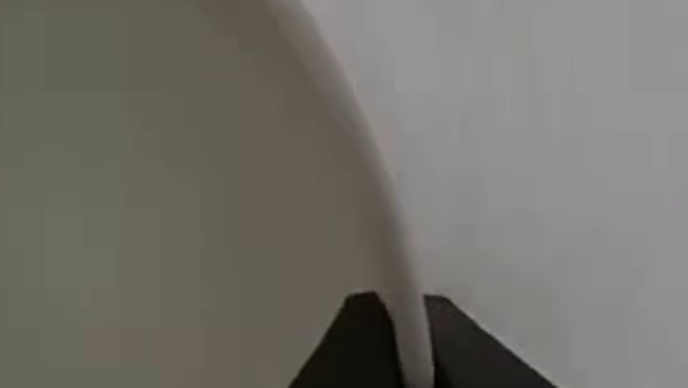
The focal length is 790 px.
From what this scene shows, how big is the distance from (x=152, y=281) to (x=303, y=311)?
28mm

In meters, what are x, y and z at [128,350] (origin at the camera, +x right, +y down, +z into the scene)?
(-0.040, 0.029, 0.146)

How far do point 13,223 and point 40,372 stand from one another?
0.093 ft

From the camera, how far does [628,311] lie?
193 millimetres

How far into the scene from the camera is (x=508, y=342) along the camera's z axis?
193 mm

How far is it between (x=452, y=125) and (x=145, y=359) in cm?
9.3

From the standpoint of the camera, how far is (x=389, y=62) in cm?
19.6

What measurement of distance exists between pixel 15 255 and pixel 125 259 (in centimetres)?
2.1

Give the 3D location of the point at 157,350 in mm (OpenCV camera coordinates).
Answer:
(-34, 29, 145)

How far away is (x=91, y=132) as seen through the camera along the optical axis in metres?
0.142

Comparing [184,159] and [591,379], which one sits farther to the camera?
[591,379]

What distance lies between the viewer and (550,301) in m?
0.194

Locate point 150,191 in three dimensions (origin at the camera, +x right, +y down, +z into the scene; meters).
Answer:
(-0.035, 0.000, 0.143)

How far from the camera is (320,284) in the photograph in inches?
5.57

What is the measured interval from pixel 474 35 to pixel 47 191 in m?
0.108

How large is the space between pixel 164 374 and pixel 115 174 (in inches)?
1.48

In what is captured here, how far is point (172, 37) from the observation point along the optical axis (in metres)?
0.139

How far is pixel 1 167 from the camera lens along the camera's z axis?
0.144 m

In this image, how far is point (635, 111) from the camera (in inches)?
7.68
